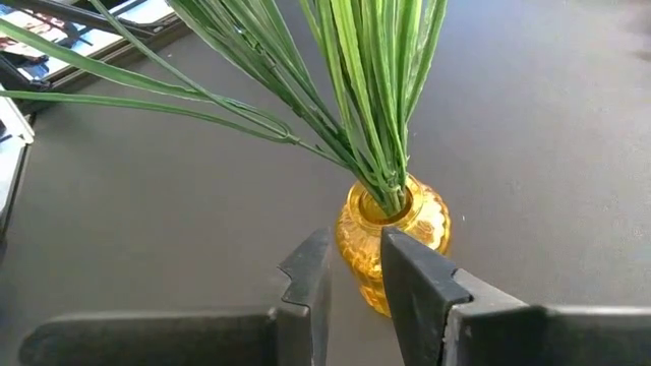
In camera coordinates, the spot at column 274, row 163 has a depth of 33 centimeters.
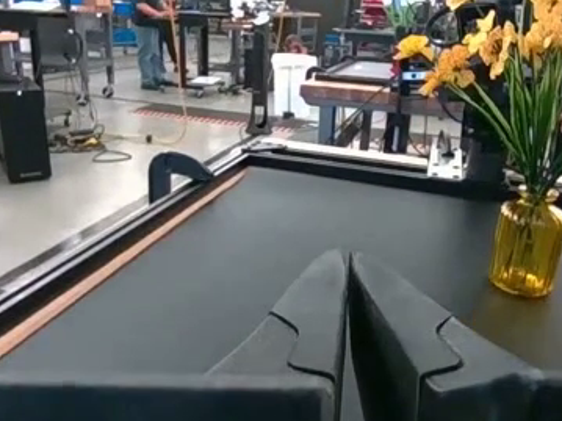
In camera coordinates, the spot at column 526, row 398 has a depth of 4 centimeters.
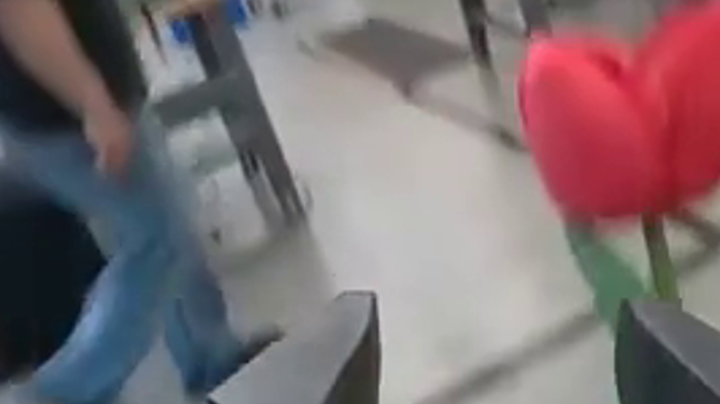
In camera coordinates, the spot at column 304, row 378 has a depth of 8 centimeters.
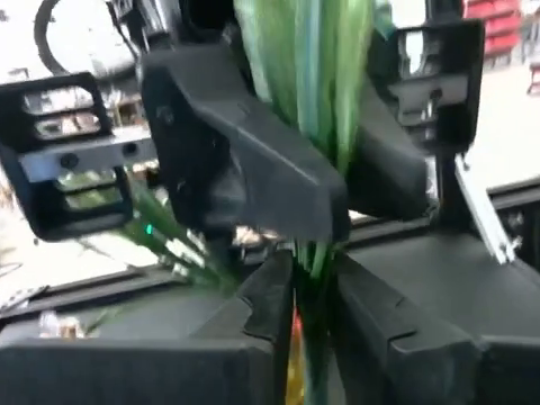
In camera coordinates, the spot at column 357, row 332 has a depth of 8 centimeters.
